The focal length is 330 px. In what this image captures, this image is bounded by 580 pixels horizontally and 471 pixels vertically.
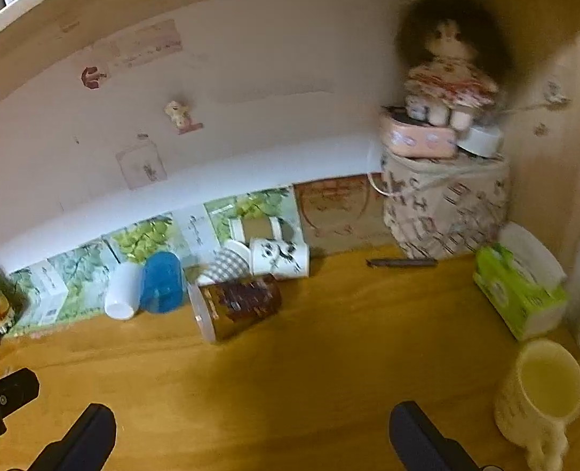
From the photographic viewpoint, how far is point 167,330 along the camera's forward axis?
1.521 ft

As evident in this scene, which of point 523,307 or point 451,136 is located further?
point 451,136

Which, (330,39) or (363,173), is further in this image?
(363,173)

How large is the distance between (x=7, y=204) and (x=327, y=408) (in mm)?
672

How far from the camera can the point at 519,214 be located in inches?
17.33

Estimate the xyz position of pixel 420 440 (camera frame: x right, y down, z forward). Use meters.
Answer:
(0.041, 0.058, 0.079)

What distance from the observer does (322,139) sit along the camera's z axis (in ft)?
1.738

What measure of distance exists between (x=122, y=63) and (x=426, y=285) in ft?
1.852

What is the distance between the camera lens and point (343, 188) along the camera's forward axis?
1.914 ft

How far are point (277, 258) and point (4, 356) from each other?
61.7 centimetres

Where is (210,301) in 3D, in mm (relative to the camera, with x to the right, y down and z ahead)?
(-99, 80, 395)

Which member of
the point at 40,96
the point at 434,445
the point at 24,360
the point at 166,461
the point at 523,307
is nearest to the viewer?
the point at 434,445

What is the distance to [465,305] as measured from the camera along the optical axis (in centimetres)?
42.0

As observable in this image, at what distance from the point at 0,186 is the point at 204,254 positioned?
0.448m

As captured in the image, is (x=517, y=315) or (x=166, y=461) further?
(x=517, y=315)

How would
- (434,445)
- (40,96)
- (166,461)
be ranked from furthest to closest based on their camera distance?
(40,96), (166,461), (434,445)

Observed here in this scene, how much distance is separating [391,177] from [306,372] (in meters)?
0.318

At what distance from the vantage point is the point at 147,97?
0.448 meters

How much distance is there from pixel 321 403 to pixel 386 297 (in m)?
0.187

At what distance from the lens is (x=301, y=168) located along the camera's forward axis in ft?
1.817

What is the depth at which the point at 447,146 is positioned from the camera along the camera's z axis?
43.5cm

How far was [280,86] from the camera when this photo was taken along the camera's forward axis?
47.5 centimetres

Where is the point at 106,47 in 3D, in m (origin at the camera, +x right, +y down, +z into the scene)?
(-0.257, -0.308, 0.388)
